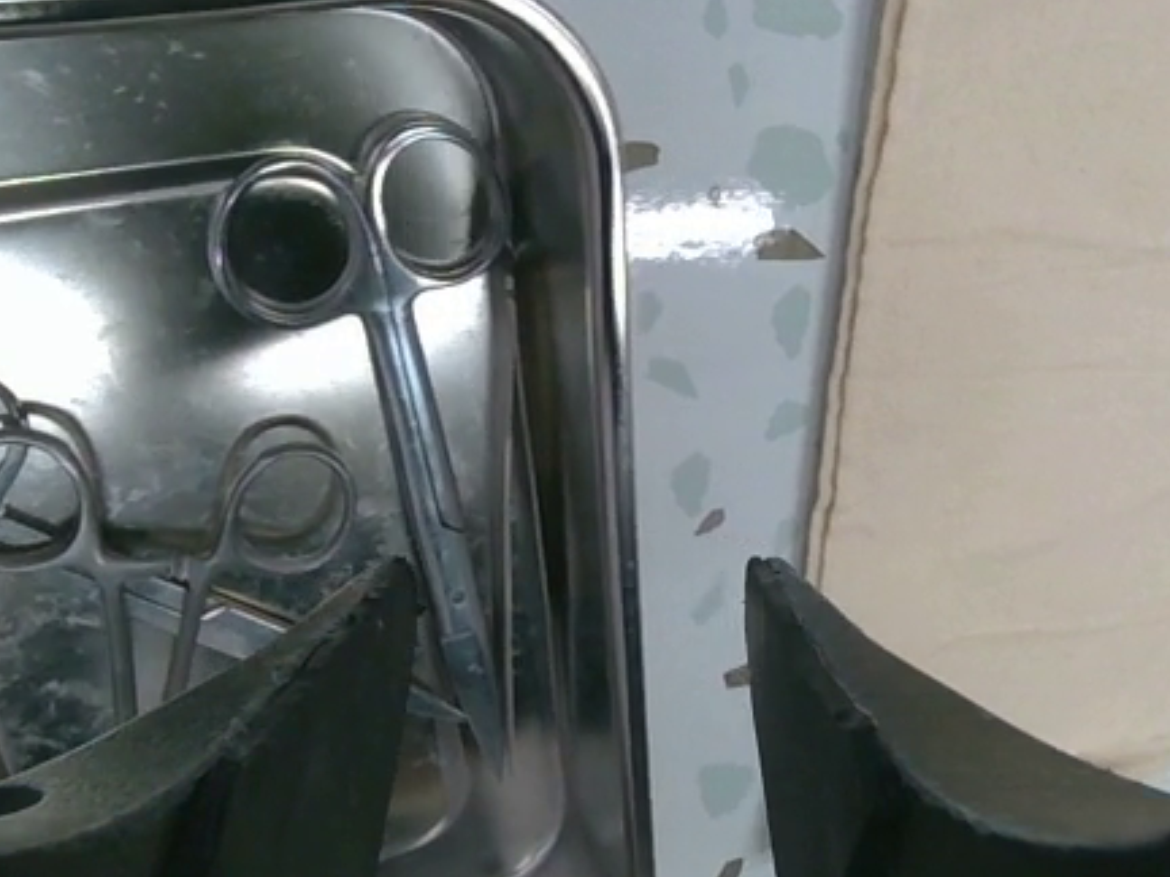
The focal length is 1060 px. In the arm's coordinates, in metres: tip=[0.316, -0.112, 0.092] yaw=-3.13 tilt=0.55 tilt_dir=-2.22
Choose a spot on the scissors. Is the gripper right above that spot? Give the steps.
Scissors: at (380, 280)
Where the gripper would land: (459, 374)
Offset right in the image ~ -0.014 m
Offset up in the image ~ 0.022 m
Image right, in the arm's axes = (cos(yaw), sin(yaw)) = (cos(-3.13), sin(-3.13)) = (-1.000, -0.012)
Image up, in the arm's axes = (-sin(yaw), cos(yaw)) = (0.012, -1.000)
Move = offset right * image right + offset up * image up = -0.014 * (-1.000, -0.012) + 0.022 * (0.012, -1.000) = (0.014, -0.022) m
New position = tip + move = (0.316, -0.112) + (0.014, -0.022) = (0.330, -0.134) m
Distance to move = sqrt(0.014**2 + (-0.022)**2) = 0.026 m
Lined up (within 0.02 m)? 0.026 >= 0.02, so no
